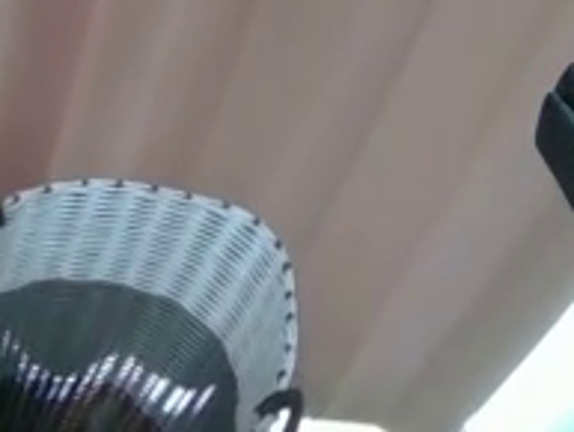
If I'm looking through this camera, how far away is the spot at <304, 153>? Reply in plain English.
Depth: 1.09 m.
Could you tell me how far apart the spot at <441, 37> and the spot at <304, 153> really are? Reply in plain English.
roughly 0.20 m
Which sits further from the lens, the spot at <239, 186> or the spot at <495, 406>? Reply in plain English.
The spot at <495, 406> sits farther back.
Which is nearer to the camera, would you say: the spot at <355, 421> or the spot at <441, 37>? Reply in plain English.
That's the spot at <441, 37>.
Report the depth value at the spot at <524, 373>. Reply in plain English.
Roughly 1.38 m.
